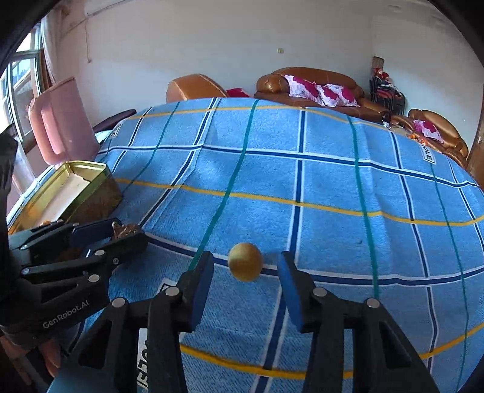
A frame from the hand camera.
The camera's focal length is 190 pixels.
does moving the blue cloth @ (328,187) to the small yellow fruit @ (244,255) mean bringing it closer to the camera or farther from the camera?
closer

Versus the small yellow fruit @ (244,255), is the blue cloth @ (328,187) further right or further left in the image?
right

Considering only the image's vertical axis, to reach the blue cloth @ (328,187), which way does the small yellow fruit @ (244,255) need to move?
up

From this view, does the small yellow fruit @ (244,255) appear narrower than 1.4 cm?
nope

